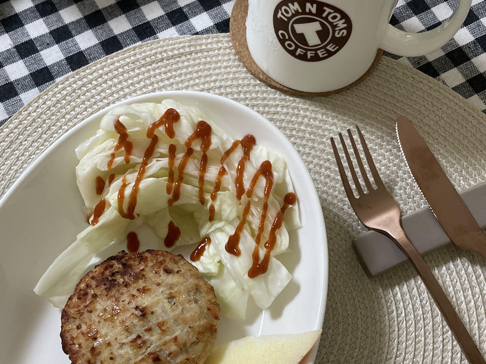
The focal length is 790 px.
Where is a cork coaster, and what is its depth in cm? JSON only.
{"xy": [253, 65], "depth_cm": 50.9}
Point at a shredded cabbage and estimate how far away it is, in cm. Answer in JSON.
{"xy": [180, 210], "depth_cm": 46.7}
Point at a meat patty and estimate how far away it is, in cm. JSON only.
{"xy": [140, 325], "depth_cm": 41.4}
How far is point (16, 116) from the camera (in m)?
0.501
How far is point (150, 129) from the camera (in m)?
0.446
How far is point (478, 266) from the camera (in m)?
0.474
